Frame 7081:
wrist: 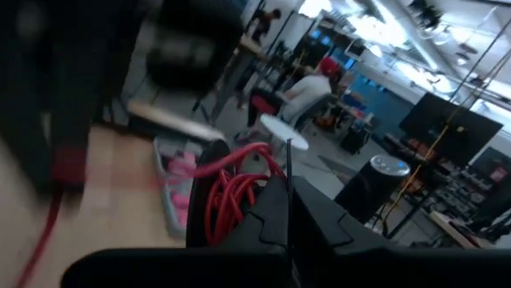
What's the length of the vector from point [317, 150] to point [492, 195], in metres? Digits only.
2.50

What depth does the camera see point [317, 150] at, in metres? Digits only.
4.54

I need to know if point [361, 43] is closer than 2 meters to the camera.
no

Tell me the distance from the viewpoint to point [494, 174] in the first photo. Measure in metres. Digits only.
4.00

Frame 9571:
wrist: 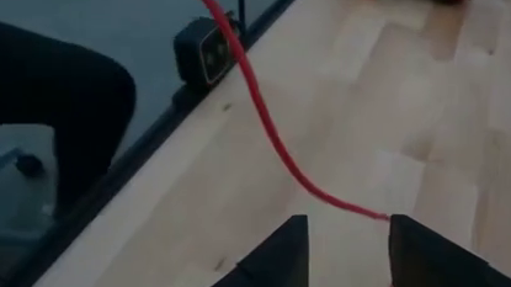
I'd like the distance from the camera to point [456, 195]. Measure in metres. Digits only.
0.29

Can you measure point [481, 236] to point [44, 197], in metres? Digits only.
1.21

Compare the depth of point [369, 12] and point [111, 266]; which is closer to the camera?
point [111, 266]

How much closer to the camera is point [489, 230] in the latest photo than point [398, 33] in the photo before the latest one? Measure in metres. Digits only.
4.28

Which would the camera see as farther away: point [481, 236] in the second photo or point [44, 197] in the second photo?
point [44, 197] in the second photo

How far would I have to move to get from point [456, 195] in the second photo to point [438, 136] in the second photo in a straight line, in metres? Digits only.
0.06

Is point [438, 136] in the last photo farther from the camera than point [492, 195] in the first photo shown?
no

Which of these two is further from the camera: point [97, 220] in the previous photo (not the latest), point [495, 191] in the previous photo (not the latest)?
point [495, 191] in the previous photo (not the latest)

